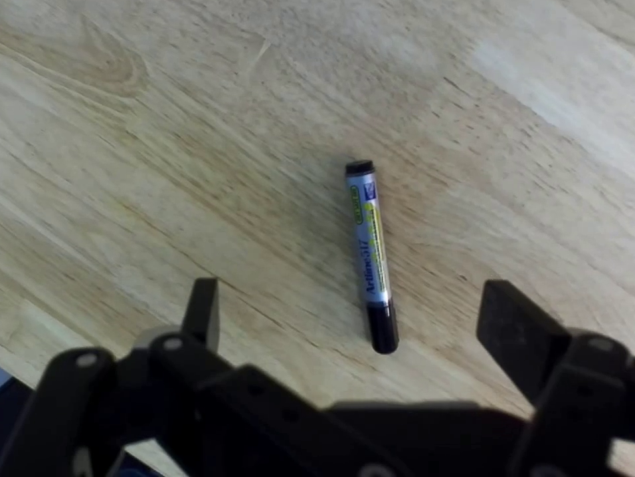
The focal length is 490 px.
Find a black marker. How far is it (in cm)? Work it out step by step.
Pixel: (372, 255)
Edge pixels: (358, 161), (385, 353)
Size in pixels = sqrt((385 - 358)^2 + (353 - 161)^2) = 194 px
True size ≈ 12.7 cm
Distance = focal length * true size / size in pixels = 490 * 12.7 / 194 = 32.1 cm
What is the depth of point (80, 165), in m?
0.34
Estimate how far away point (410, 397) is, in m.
0.34
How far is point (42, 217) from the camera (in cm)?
35.3
